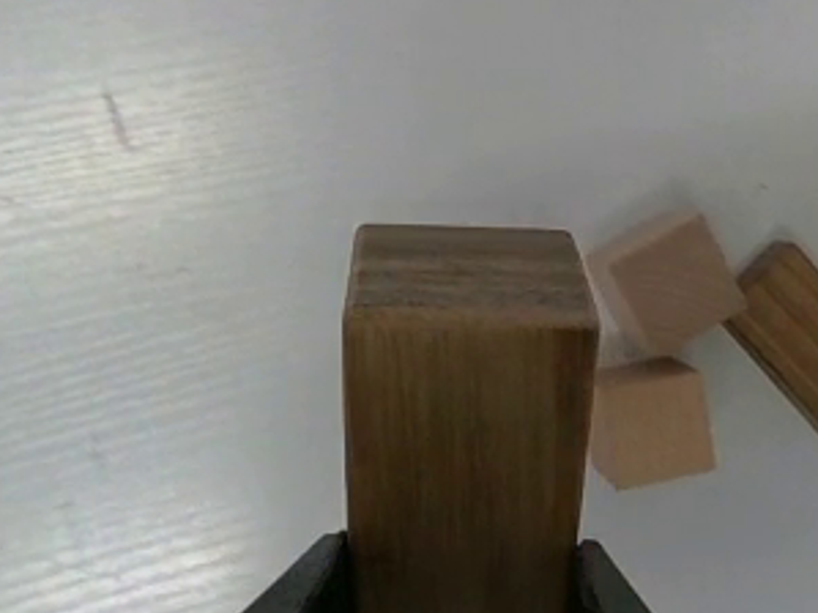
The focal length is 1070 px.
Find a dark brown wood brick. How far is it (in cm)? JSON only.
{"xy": [469, 461], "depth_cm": 13.3}
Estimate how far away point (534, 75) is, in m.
0.31
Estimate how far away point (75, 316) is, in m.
0.30
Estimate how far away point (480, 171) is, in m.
0.31
